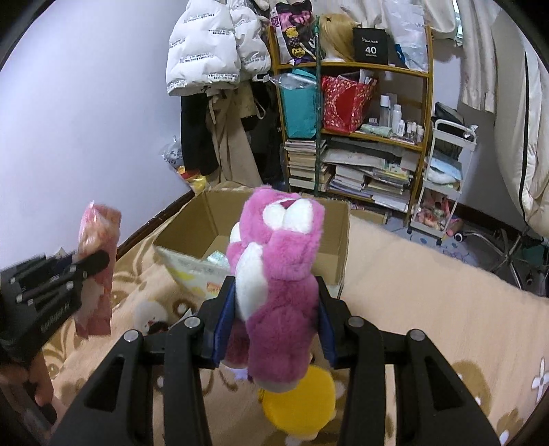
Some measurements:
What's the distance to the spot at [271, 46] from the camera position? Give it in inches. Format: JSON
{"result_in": 27.1}

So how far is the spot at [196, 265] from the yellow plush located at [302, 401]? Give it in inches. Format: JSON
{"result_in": 7.6}

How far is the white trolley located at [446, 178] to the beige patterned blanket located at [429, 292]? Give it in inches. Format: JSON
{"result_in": 26.6}

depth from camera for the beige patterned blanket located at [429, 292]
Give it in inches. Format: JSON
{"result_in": 10.7}

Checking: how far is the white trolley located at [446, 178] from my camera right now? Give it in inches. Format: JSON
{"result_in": 25.7}

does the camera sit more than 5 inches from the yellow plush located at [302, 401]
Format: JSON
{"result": true}

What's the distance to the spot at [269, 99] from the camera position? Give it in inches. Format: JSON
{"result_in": 40.5}

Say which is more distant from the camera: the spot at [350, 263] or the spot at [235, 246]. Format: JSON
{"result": "spot at [350, 263]"}

